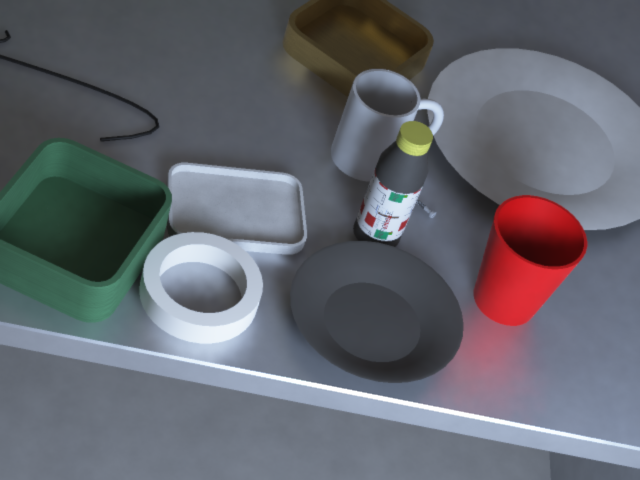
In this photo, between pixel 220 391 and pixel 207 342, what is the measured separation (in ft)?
3.725

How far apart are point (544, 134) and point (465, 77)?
103mm

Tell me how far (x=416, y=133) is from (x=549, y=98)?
332 mm

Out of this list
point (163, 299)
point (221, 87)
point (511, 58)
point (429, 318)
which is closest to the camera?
point (163, 299)

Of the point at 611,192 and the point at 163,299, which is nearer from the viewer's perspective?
the point at 163,299

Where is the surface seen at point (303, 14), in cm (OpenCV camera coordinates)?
(-1.7, -23.6, 146.7)

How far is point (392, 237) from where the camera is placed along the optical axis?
4.237ft

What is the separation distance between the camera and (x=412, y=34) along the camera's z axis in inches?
59.02

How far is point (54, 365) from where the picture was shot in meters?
2.262

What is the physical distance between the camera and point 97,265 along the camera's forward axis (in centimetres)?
120.8

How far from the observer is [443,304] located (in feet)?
4.118

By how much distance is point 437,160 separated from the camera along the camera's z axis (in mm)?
1403

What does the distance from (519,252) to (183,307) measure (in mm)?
327

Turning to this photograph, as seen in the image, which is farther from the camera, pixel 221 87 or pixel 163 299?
pixel 221 87

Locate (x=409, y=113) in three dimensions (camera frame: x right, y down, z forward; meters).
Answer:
(0.084, -0.118, 1.306)

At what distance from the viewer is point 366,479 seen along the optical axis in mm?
2260

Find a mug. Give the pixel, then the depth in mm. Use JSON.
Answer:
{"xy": [373, 127], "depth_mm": 1308}

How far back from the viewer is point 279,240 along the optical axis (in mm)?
1278
